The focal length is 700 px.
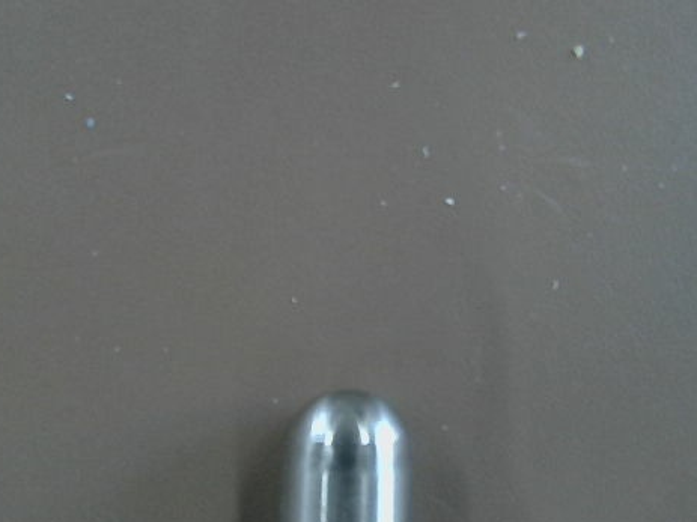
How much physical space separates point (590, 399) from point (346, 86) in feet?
0.272

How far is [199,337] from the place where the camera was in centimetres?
14.5

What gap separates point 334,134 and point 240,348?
49 millimetres

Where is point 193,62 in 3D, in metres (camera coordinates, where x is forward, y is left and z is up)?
(0.147, 0.032, 0.042)

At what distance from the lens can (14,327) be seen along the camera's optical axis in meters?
0.144

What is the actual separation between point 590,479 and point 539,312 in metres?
0.036

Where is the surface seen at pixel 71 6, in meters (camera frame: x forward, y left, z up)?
(0.148, 0.058, 0.053)

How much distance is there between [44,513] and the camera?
0.466 feet

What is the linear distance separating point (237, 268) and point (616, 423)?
8.5cm

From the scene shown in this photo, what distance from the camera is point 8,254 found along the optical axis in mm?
145

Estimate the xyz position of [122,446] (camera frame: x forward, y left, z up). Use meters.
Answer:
(0.143, 0.047, -0.038)

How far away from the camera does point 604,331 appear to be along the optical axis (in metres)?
0.146

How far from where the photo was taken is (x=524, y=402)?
0.476ft

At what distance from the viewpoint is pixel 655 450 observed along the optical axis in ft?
0.477

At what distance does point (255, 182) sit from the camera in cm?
14.6

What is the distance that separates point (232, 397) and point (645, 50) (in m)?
0.113

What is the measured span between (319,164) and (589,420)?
0.077m

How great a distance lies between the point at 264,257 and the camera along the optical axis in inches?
5.73
